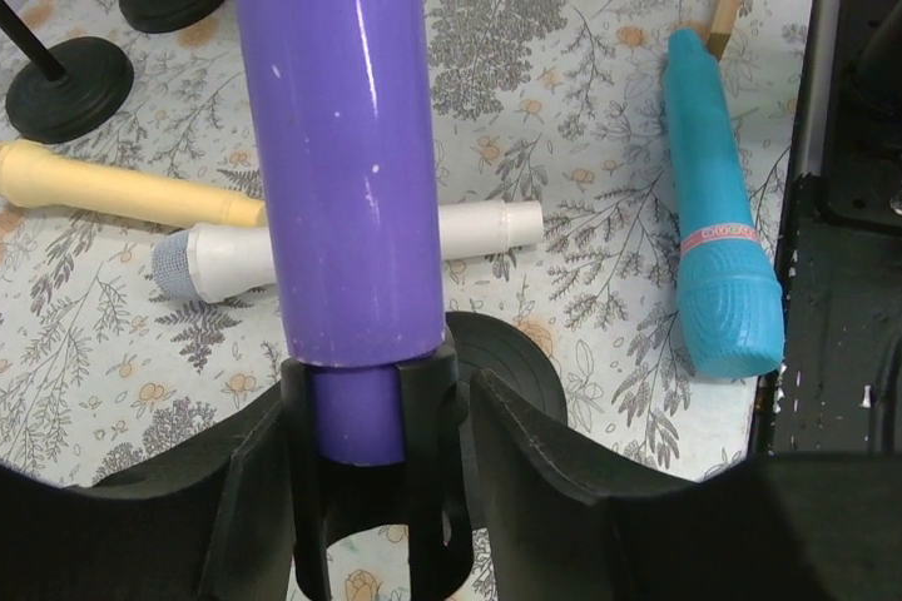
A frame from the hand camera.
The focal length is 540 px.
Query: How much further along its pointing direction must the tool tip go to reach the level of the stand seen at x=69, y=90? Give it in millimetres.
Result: 338 mm
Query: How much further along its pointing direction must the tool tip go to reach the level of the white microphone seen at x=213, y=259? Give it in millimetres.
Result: 141 mm
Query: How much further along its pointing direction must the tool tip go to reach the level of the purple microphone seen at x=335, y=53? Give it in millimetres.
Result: 17 mm
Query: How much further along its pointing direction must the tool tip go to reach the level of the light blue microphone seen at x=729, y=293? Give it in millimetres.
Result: 83 mm
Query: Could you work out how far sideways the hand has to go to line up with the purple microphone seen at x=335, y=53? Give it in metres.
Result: 0.010 m left
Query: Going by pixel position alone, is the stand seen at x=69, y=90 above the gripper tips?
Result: yes
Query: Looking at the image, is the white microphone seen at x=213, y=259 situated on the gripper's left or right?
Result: left
